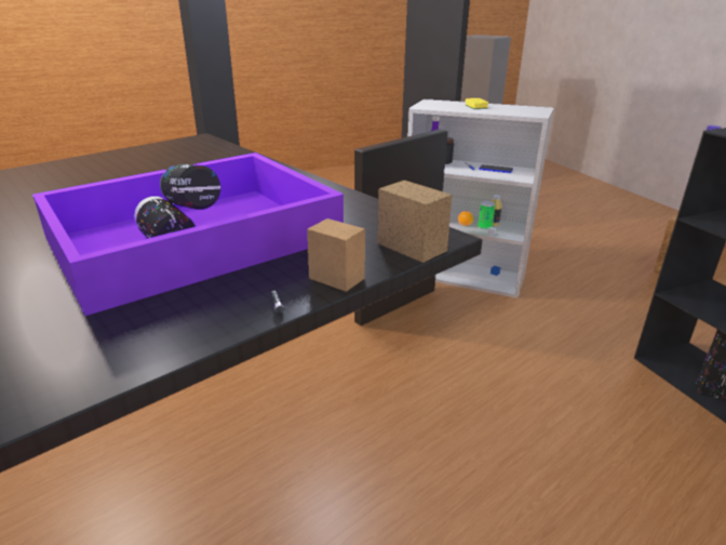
Input: From where the camera sits, does the jar near (190, 186) lie nearer than the point at (561, 323)? Yes or no?
Output: yes
Input: What's the distance to the box near (336, 254) from the camera position?
Output: 696 mm
Input: how far away is the point at (206, 44) from the camera in this shot
Output: 2034 mm
Input: How far apart are the box near (336, 254) and the point at (222, 191) in real space, point to point?
Output: 419 mm
Input: From where this photo was taken, how far away is the point at (222, 191)?
Output: 1014 mm
